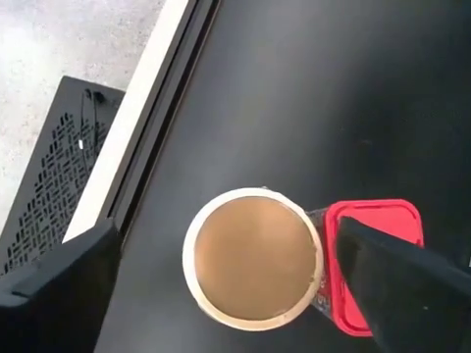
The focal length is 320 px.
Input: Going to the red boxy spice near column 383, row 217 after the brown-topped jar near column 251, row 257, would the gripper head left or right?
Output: right
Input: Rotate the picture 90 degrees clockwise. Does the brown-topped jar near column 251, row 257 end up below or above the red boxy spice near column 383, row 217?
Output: above
